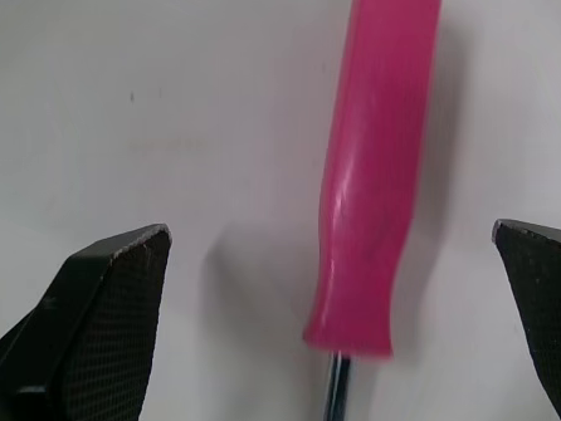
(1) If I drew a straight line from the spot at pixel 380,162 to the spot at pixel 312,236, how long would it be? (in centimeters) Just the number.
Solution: 2.4
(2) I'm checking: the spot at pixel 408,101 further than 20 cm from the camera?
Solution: No.
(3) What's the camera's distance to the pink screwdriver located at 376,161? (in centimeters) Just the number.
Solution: 10.1
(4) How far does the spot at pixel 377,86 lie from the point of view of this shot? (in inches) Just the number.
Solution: 4.0
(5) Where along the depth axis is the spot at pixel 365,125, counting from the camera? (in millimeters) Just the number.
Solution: 101
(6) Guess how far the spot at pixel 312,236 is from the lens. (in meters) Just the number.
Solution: 0.114
